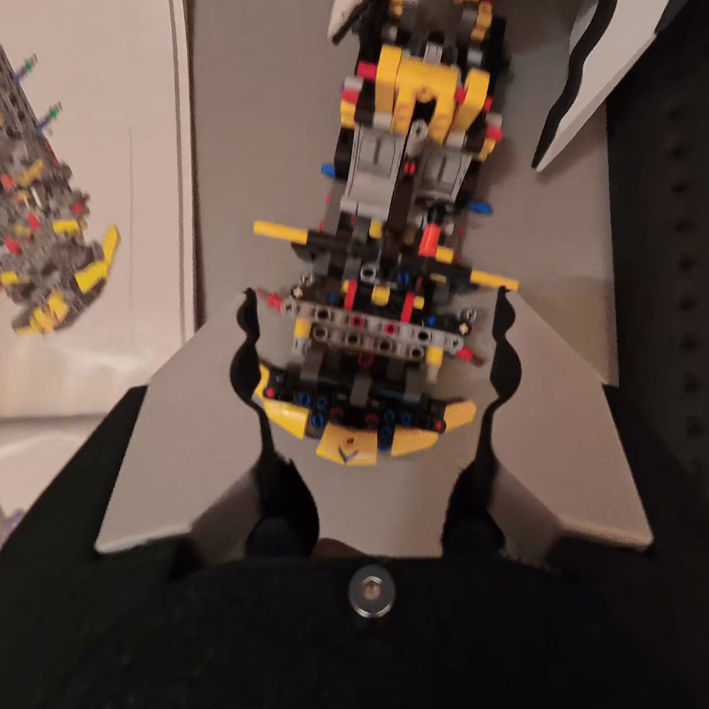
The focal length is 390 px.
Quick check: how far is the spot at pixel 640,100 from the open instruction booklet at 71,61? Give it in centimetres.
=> It's about 31.2 centimetres.
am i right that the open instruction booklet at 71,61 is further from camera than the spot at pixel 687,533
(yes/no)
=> Yes.
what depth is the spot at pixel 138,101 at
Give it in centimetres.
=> 20.5 centimetres, roughly.
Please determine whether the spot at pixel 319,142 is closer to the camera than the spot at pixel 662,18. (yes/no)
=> No.
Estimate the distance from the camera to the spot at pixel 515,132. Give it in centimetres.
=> Around 20.9 centimetres.
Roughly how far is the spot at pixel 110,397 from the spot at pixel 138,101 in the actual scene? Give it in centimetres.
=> Approximately 15.6 centimetres.
